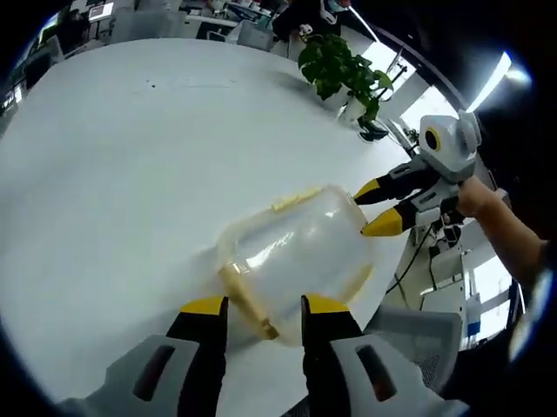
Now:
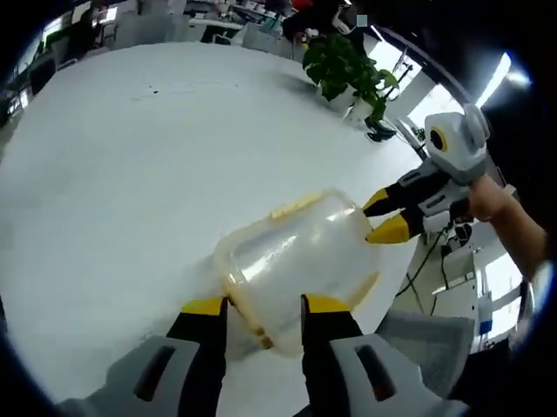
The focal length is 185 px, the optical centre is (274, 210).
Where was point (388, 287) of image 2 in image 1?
[381, 281]
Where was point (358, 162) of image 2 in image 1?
[350, 160]
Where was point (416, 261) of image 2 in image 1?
[404, 261]
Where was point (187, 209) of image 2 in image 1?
[187, 203]
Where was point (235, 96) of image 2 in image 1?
[232, 93]
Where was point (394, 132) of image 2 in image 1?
[386, 132]
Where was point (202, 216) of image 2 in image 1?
[202, 210]
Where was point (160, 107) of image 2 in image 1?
[158, 102]
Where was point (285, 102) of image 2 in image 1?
[281, 101]
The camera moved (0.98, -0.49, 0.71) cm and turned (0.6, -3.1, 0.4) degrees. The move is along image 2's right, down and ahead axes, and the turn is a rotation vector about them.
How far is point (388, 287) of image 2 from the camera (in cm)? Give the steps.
In image 1: (381, 281)
Lens distortion: too large to triangulate
Depth ~ 27.0 cm
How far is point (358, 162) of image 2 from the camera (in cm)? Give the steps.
In image 1: (350, 160)
Lens distortion: too large to triangulate
Depth ~ 44.1 cm
